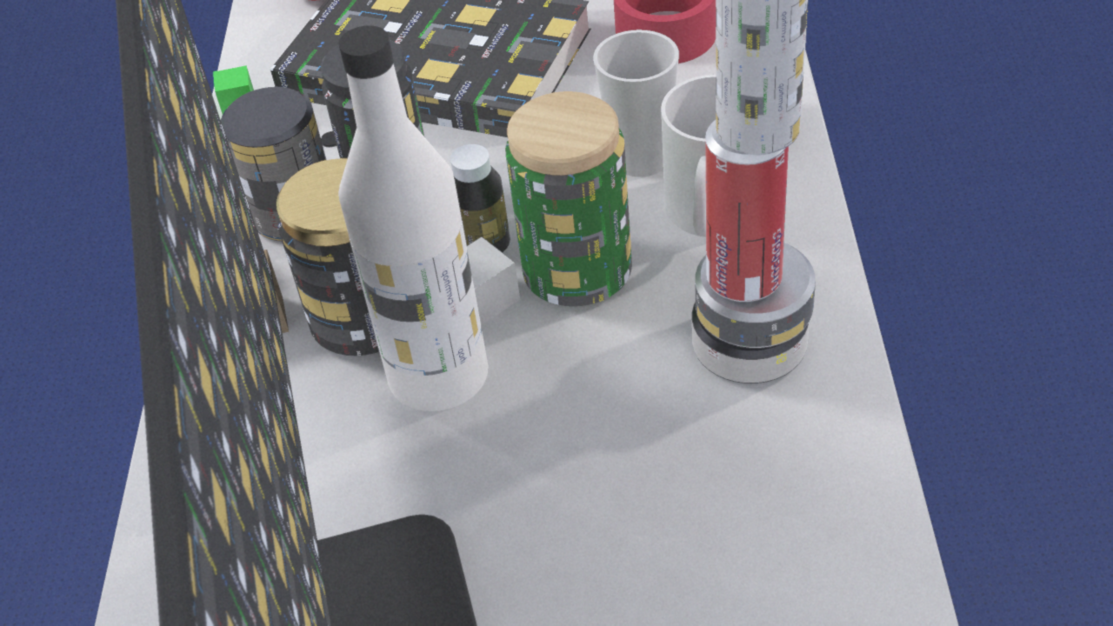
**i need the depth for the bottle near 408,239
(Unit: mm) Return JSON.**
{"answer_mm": 887}

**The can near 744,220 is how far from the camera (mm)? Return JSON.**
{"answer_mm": 903}

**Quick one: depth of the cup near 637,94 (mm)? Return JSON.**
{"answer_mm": 1095}

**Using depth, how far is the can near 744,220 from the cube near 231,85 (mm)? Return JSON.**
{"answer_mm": 565}

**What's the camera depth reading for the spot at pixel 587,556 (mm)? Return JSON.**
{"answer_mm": 915}

